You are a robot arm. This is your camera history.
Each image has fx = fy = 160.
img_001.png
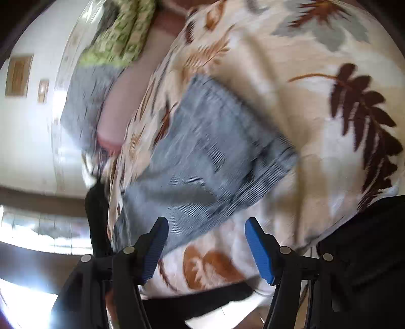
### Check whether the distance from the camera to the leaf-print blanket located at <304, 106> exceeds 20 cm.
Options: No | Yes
No

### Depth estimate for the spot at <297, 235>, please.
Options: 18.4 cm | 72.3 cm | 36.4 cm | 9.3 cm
9.3 cm

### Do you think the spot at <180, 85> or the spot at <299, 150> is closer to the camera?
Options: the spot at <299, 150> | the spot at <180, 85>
the spot at <299, 150>

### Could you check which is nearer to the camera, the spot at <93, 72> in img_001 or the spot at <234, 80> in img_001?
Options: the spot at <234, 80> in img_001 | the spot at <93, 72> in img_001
the spot at <234, 80> in img_001

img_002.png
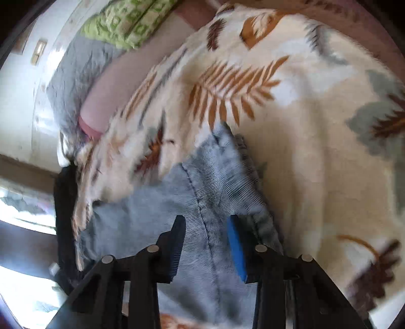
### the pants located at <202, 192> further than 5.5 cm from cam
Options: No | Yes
Yes

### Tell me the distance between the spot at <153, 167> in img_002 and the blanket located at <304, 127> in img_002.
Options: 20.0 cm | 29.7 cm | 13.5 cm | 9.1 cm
20.0 cm

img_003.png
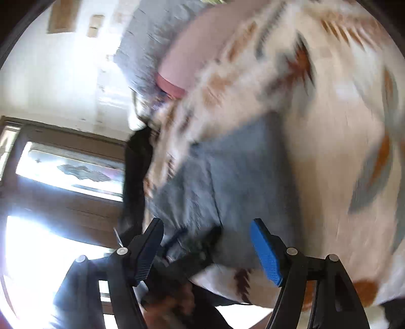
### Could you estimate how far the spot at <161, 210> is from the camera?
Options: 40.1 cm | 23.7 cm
40.1 cm

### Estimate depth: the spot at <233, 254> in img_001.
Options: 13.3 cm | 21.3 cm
13.3 cm

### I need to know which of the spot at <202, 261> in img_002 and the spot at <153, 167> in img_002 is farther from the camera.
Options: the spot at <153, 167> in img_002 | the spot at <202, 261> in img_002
the spot at <153, 167> in img_002

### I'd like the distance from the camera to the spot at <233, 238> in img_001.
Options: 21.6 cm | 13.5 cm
13.5 cm

